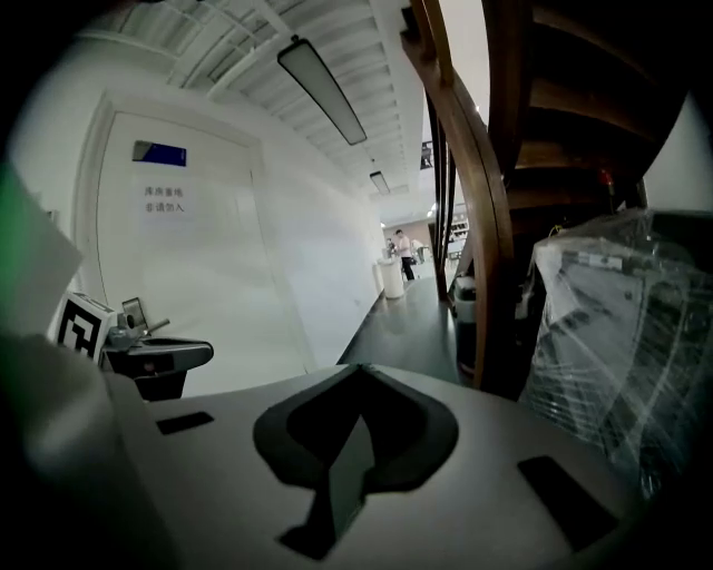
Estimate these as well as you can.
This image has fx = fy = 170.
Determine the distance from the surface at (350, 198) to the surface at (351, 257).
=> Approx. 1.14 m.
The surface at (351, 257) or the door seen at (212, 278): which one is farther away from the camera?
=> The surface at (351, 257).
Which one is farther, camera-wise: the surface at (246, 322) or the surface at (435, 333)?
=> The surface at (435, 333).
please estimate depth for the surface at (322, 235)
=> Approx. 1.72 m.
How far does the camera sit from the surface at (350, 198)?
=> Approx. 2.72 m.
